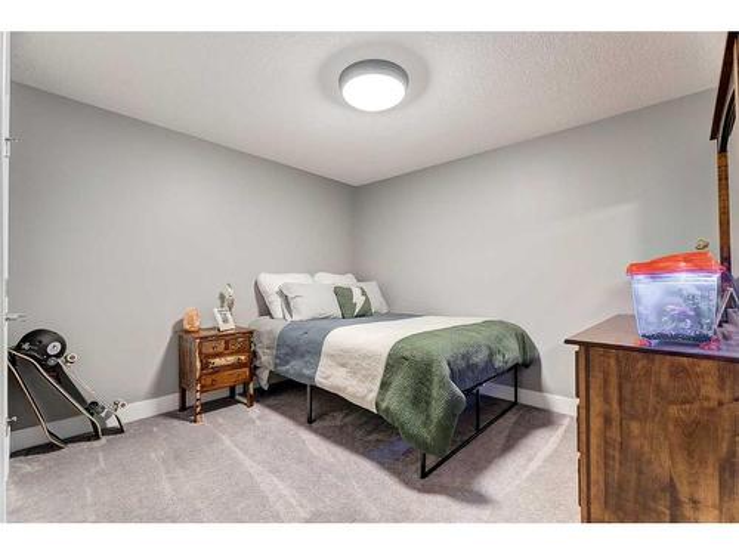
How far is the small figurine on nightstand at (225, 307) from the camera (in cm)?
284.8
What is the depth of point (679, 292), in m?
0.980
